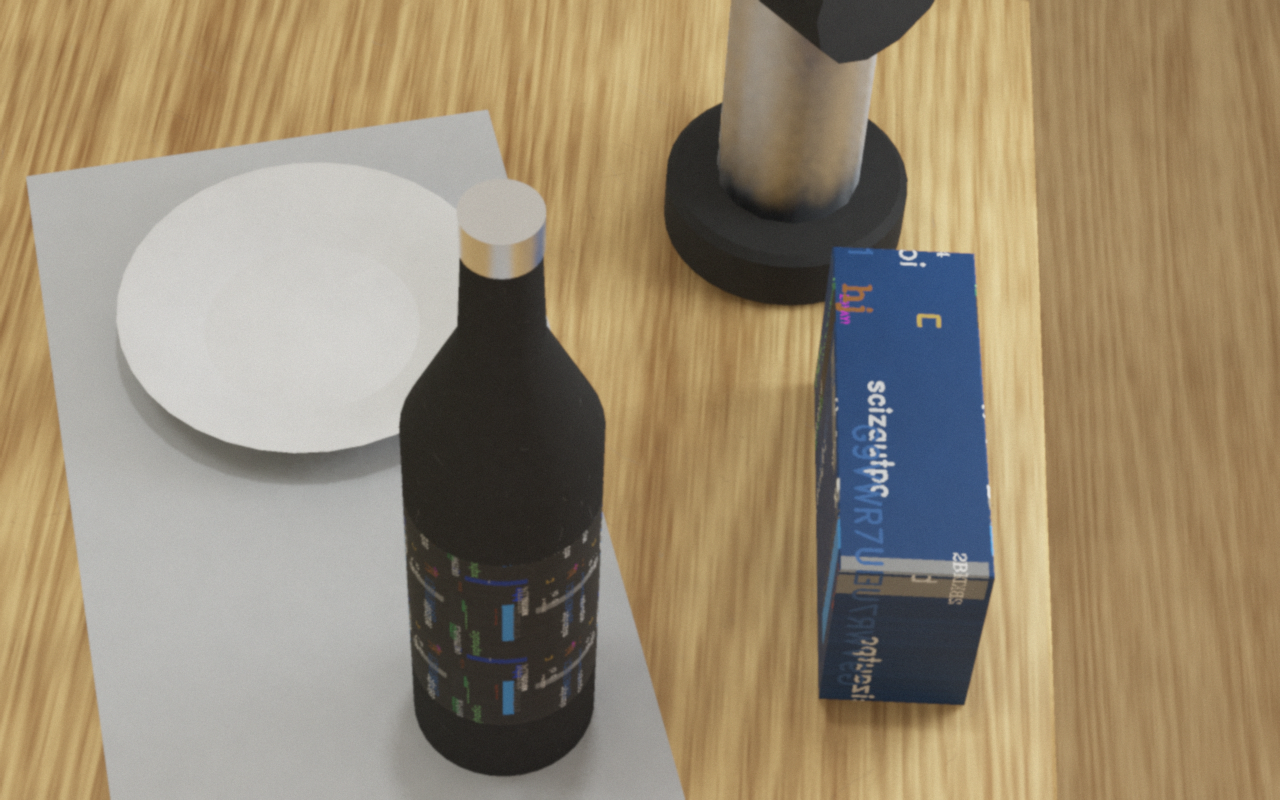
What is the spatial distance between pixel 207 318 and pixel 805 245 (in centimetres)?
28.0

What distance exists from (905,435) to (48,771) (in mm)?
378

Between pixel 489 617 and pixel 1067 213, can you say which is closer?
pixel 489 617

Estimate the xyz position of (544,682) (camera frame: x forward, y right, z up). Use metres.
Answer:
(1.065, -0.038, -0.111)

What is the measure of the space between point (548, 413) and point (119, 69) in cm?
49.7

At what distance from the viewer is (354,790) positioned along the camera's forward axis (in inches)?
43.55

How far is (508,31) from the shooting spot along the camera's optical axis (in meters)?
1.391

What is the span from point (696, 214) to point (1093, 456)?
829 mm

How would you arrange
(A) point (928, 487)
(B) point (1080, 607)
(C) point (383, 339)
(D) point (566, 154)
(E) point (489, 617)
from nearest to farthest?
(E) point (489, 617) < (A) point (928, 487) < (C) point (383, 339) < (D) point (566, 154) < (B) point (1080, 607)

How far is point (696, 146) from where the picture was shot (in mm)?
1295

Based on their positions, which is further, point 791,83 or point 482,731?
point 791,83

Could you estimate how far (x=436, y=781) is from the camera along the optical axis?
111.0cm

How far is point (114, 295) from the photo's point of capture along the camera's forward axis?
4.160 feet

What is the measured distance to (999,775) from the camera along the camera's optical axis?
1.123 m

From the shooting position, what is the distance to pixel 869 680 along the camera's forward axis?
3.708 ft

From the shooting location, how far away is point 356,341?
1.251 meters

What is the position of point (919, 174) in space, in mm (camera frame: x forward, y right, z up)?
(1337, 138, 112)
